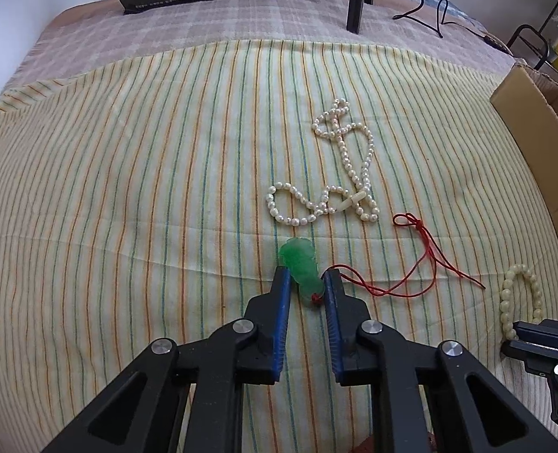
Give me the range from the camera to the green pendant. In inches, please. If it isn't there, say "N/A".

About 4.7 in

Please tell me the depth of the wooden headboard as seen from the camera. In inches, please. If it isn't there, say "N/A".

N/A

